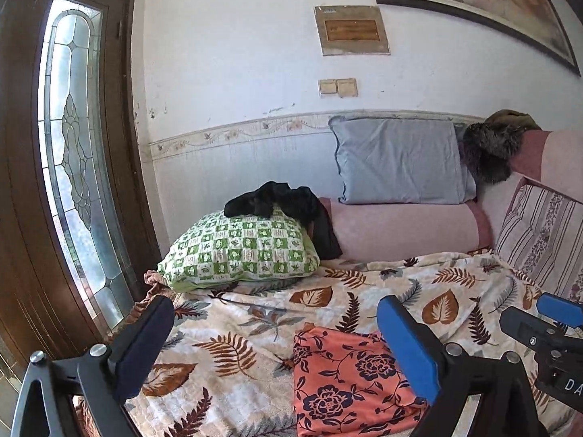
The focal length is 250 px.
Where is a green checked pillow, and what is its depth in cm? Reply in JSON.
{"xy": [222, 251], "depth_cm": 75.7}
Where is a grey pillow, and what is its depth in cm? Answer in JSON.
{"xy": [390, 160], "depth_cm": 89.3}
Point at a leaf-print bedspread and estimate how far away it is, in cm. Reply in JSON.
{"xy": [213, 407], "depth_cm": 36.8}
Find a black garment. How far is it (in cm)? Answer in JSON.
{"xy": [298, 203], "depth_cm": 89.8}
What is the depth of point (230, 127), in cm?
110.0
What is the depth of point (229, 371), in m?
0.464
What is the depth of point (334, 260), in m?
0.856
